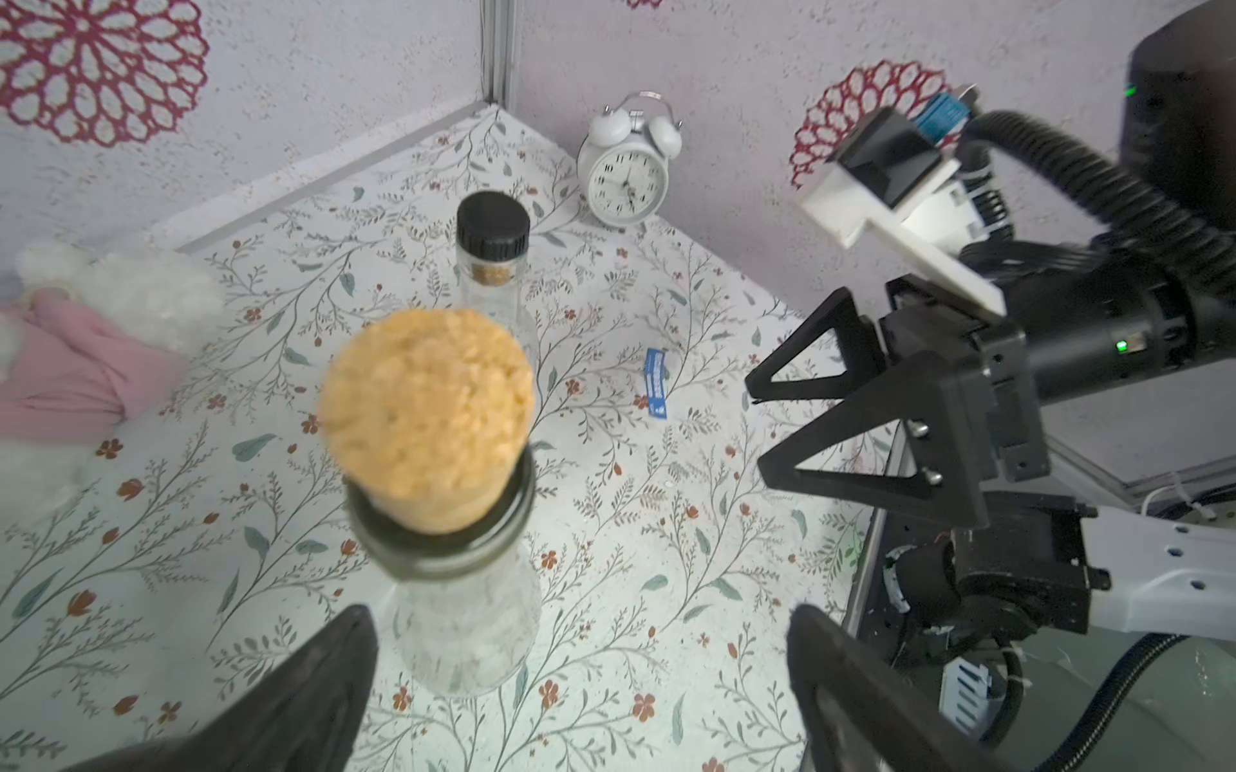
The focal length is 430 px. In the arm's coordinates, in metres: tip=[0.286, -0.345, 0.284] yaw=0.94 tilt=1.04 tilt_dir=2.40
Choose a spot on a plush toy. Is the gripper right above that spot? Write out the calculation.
Plush toy: pixel (109, 323)
Going straight down, the gripper lands at: (518, 658)
Offset right in the picture ≈ -0.294 m
Offset up in the picture ≈ 0.178 m
Picture right, in the arm's axes = (cos(yaw), sin(yaw)) = (cos(0.94), sin(0.94)) = (0.590, 0.808)
Picture up, in the arm's axes = (-sin(yaw), cos(yaw)) = (-0.808, 0.590)
Move = offset right · picture right + offset up · picture up = -0.294 · (0.590, 0.808) + 0.178 · (-0.808, 0.590) = (-0.317, -0.133) m
Target = tip + move = (0.286, -0.345) + (-0.317, -0.133) = (-0.031, -0.478) m
Length of the move = √((-0.317)² + (-0.133)²) = 0.344 m
Lined up (within 0.02 m)? 0.344 ≥ 0.02, so no
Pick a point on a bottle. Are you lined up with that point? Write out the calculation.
Bottle: pixel (491, 218)
Going straight down, the gripper lands at: (518, 658)
Offset right in the picture ≈ -0.036 m
Offset up in the picture ≈ 0.132 m
Picture right, in the arm's axes = (cos(yaw), sin(yaw)) = (cos(0.94), sin(0.94)) = (0.590, 0.808)
Picture up, in the arm's axes = (-sin(yaw), cos(yaw)) = (-0.808, 0.590)
Move = offset right · picture right + offset up · picture up = -0.036 · (0.590, 0.808) + 0.132 · (-0.808, 0.590) = (-0.128, 0.049) m
Target = tip + move = (0.286, -0.345) + (-0.128, 0.049) = (0.158, -0.296) m
Length of the move = √((-0.128)² + 0.049²) = 0.137 m
Lined up (within 0.02 m)? 0.137 ≥ 0.02, so no
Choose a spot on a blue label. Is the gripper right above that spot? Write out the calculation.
Blue label: pixel (654, 363)
Going straight down, the gripper lands at: (518, 658)
Offset right in the picture ≈ 0.123 m
Offset up in the picture ≈ 0.259 m
Picture right, in the arm's axes = (cos(yaw), sin(yaw)) = (cos(0.94), sin(0.94)) = (0.590, 0.808)
Picture up, in the arm's axes = (-sin(yaw), cos(yaw)) = (-0.808, 0.590)
Move = offset right · picture right + offset up · picture up = 0.123 · (0.590, 0.808) + 0.259 · (-0.808, 0.590) = (-0.137, 0.252) m
Target = tip + move = (0.286, -0.345) + (-0.137, 0.252) = (0.149, -0.093) m
Length of the move = √((-0.137)² + 0.252²) = 0.287 m
Lined up (within 0.02 m)? 0.287 ≥ 0.02, so no
